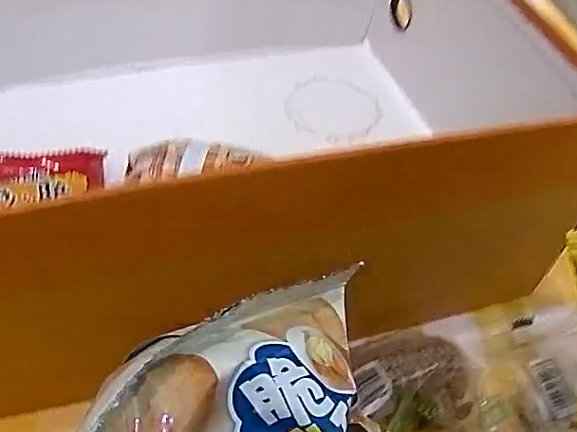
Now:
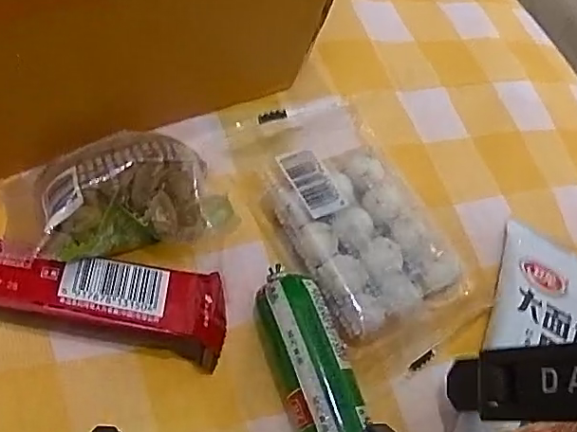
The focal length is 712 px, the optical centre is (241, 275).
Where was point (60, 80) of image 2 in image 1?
[363, 282]
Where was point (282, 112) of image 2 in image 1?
[529, 319]
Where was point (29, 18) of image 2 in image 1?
[357, 232]
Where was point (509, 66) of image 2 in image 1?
out of view
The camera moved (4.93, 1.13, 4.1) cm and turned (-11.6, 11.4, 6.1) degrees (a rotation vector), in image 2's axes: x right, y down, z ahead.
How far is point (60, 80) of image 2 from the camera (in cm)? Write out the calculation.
Same point in image 1: (363, 282)
Lens distortion: too large to triangulate
Estimated depth ≈ 22.0 cm
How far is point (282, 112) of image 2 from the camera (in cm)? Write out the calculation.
Same point in image 1: (529, 319)
Lens distortion: too large to triangulate
Estimated depth ≈ 28.7 cm
